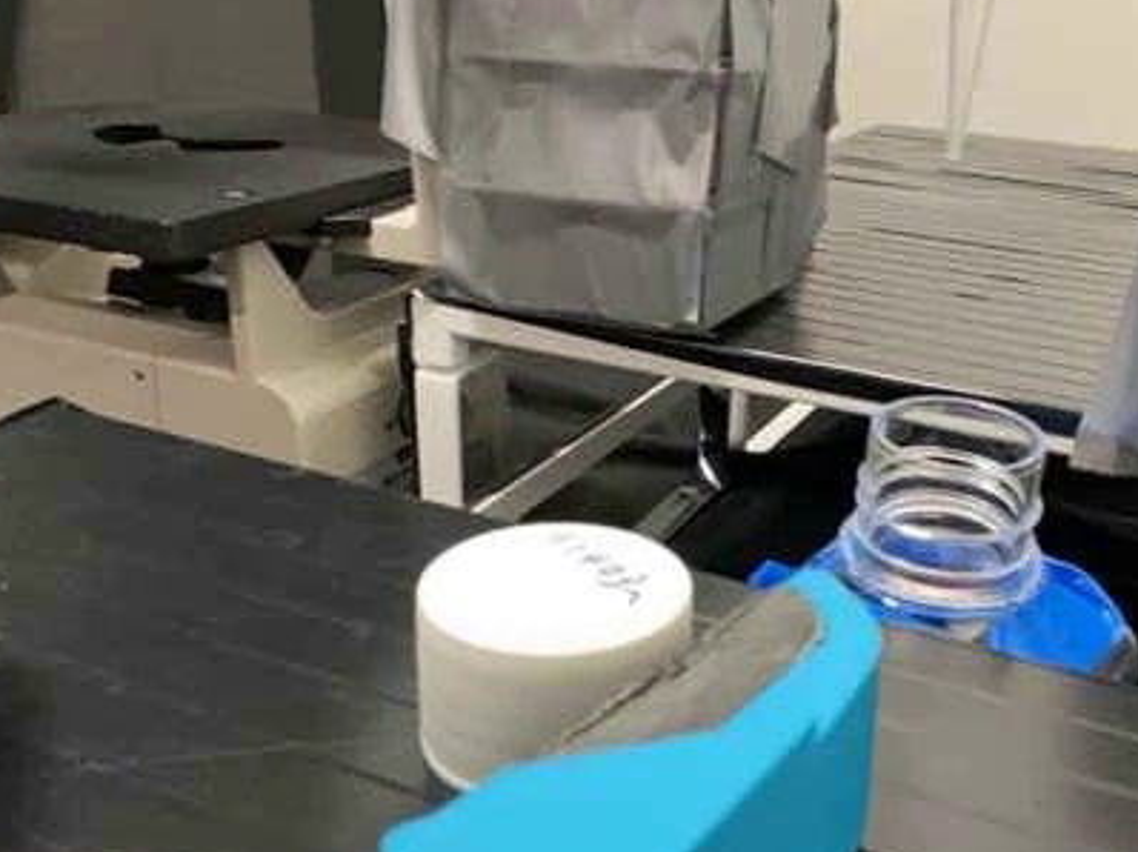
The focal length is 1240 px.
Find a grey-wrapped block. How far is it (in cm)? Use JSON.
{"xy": [613, 64], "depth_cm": 33.1}
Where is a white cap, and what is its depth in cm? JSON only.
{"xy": [504, 681], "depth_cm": 15.7}
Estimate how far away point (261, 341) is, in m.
0.406
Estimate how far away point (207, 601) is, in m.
0.213
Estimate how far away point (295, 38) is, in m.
1.192
